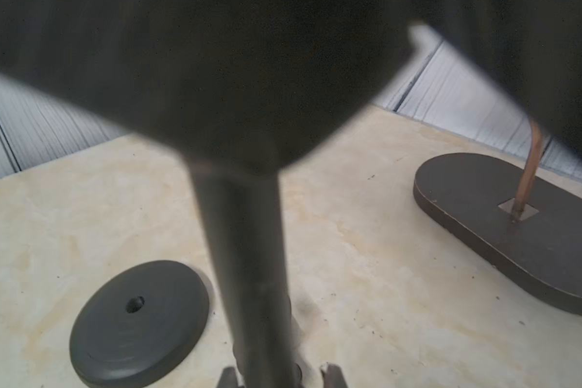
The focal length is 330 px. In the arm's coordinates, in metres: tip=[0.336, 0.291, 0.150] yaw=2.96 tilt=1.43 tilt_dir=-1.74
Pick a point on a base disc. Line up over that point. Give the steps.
Base disc: at (139, 326)
Going straight down, the gripper lands: below the image
Error right in the image ~ -0.133 m
Error up in the image ~ 0.106 m
Image right, in the arm's axes = (cos(yaw), sin(yaw)) = (cos(2.96), sin(2.96)) = (-0.984, 0.181)
Image up, in the arm's axes = (-sin(yaw), cos(yaw)) = (-0.181, -0.984)
Move = error right * image right + error up * image up = -0.133 * (-0.984, 0.181) + 0.106 * (-0.181, -0.984) = (0.112, -0.128) m
New position = tip + move = (0.336, 0.291) + (0.112, -0.128) = (0.448, 0.163) m
Length of the move = sqrt(0.112**2 + (-0.128)**2) = 0.170 m
Lined up to begin with (within 0.02 m)? 0.170 >= 0.02, so no
